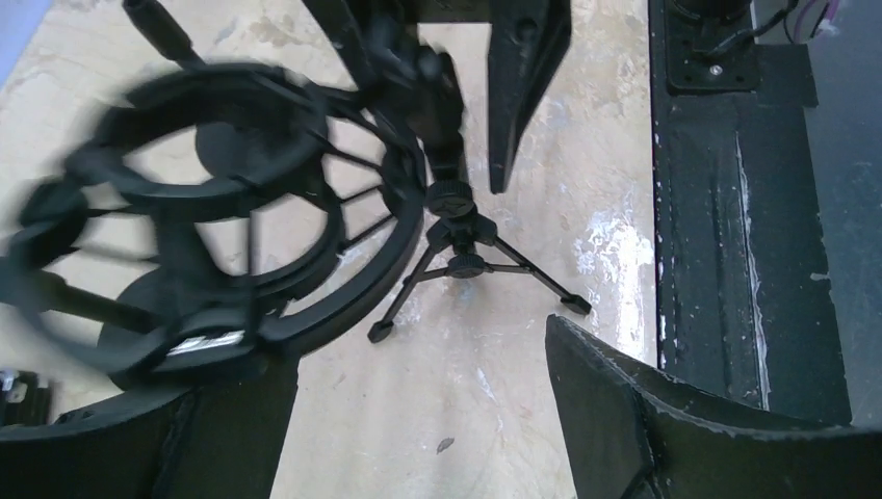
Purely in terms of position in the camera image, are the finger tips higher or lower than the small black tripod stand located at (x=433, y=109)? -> lower
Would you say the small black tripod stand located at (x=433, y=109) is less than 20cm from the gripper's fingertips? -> yes
